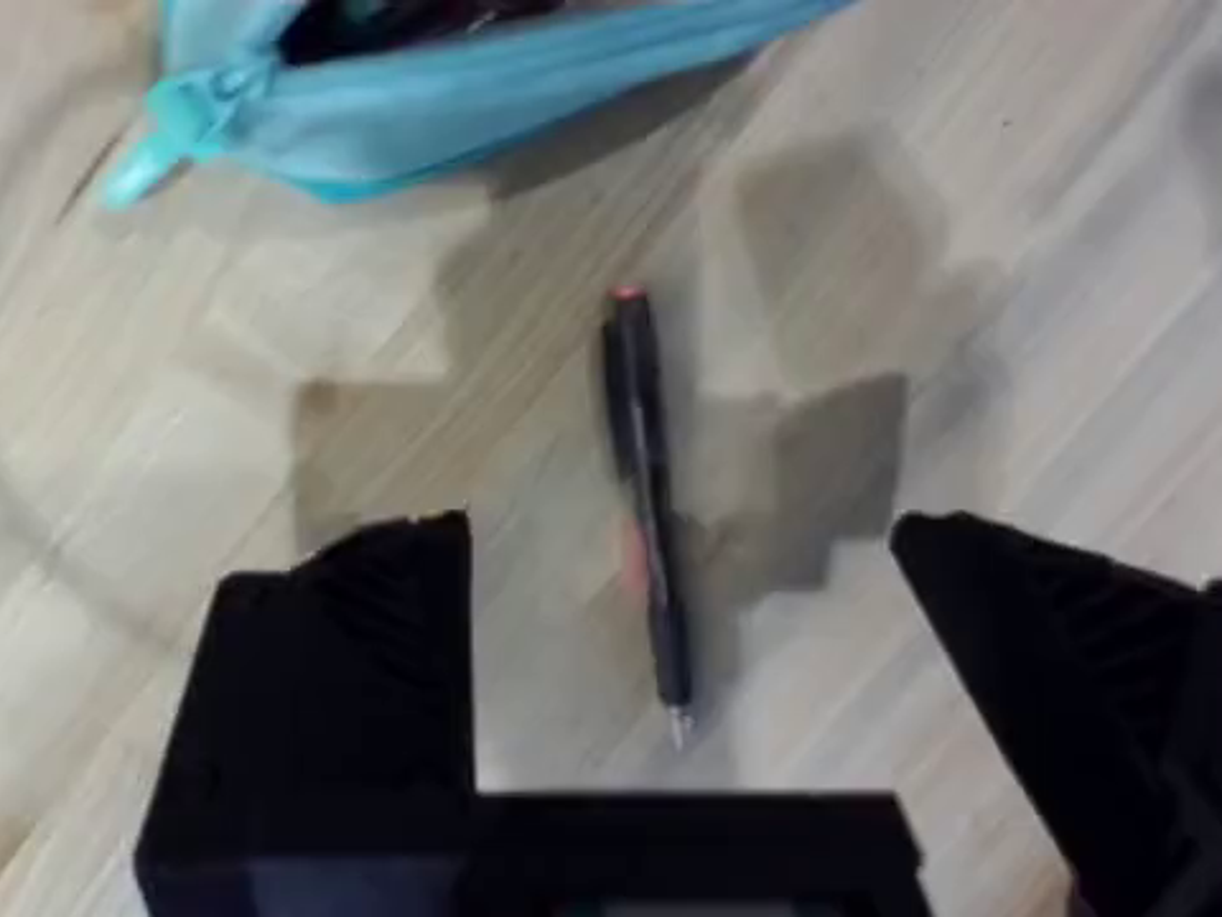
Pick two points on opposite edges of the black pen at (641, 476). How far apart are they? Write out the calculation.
Actual size: about 12.9 cm
Edges: (622, 288), (666, 706)
Apparent size = sqrt((666 - 622)^2 + (706 - 288)^2) = 420 px
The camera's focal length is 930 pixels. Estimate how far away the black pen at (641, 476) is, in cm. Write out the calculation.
Depth = focal length * actual size / apparent size = 930 * 12.9 / 420 = 28.6 cm
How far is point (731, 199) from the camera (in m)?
0.266
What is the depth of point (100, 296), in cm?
25.6
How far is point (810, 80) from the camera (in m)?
0.260
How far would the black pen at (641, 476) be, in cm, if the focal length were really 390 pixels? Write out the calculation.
Depth = focal length * actual size / apparent size = 390 * 12.9 / 420 = 12.0 cm
